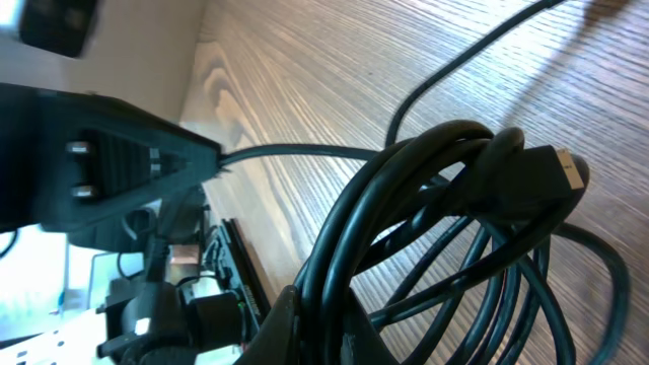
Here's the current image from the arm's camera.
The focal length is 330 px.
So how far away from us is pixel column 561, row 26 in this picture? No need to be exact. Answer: 7 inches
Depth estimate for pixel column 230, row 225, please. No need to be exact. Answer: 20 inches
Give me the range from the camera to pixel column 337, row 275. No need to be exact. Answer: 3 inches
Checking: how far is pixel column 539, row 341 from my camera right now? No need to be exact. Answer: 7 inches
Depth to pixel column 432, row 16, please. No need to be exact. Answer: 9 inches
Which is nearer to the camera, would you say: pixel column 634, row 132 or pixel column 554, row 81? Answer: pixel column 634, row 132
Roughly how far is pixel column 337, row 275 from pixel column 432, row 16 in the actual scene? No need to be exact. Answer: 9 inches
